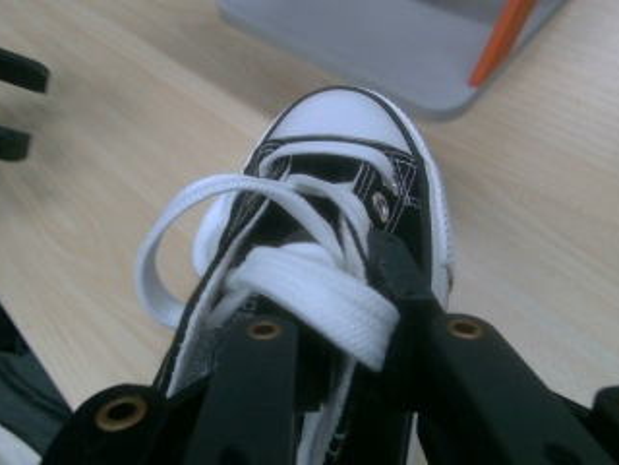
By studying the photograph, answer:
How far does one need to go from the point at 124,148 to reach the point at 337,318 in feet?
0.974

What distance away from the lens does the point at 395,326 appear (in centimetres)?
8.0

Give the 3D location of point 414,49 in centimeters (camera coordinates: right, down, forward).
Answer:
(7.4, -12.8, 29.6)

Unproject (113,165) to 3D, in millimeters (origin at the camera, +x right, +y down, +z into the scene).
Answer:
(-151, -51, 317)

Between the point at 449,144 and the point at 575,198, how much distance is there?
7.7 cm

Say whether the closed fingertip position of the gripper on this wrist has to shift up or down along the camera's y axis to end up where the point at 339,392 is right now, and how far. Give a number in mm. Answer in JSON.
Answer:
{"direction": "down", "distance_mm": 23}

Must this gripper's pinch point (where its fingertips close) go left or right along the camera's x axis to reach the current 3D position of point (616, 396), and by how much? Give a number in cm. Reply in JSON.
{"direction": "right", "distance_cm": 3.7}

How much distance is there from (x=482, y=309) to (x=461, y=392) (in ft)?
0.583

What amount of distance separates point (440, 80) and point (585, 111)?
0.291 feet

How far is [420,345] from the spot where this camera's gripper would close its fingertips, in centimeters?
4.2

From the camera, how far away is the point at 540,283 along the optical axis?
0.728ft

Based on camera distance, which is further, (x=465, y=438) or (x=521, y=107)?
(x=521, y=107)

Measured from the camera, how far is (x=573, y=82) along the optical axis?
27.0 cm

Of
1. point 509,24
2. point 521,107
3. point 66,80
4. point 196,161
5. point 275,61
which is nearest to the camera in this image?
point 509,24

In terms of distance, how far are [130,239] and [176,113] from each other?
0.357 ft

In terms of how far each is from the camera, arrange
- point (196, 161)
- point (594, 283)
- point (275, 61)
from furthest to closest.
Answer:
point (275, 61), point (196, 161), point (594, 283)

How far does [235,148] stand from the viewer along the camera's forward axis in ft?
0.989

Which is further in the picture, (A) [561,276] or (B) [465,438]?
(A) [561,276]

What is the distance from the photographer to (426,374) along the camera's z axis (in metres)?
0.071

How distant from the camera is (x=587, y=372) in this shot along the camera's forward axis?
0.201 m

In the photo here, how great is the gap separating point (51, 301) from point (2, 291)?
1.65 inches

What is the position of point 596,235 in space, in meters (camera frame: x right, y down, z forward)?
(0.153, 0.002, 0.227)

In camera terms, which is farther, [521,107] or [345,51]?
[345,51]

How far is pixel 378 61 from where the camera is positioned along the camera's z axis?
298mm

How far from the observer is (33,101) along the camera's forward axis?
14.41 inches

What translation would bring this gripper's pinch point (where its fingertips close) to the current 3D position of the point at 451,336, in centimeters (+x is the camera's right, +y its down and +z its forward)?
(1.8, 0.9, -4.2)

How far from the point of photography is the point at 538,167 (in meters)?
0.250
